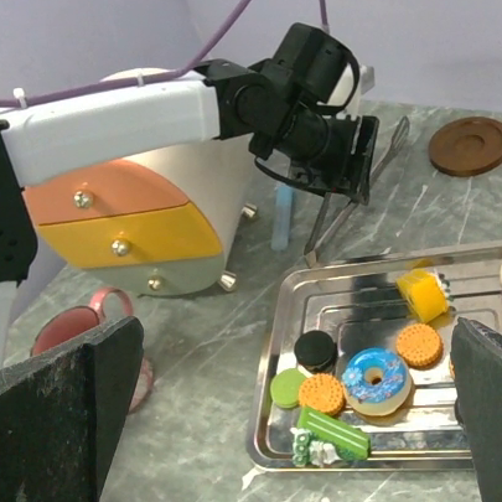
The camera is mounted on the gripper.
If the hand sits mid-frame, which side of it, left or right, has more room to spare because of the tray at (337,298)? left
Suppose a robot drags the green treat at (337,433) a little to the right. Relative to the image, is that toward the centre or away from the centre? away from the centre
